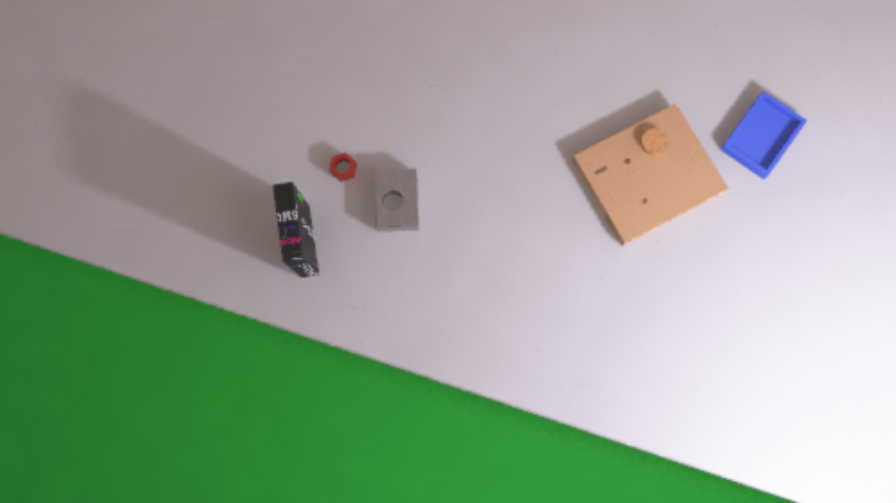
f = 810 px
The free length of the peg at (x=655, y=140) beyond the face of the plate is 0.7 cm.
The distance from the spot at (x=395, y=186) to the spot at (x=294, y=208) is 12.4 cm.
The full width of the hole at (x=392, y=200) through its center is 2.2 cm.
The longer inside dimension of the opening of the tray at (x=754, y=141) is 6.8 cm.
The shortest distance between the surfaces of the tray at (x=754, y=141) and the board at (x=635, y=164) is 2.1 cm.
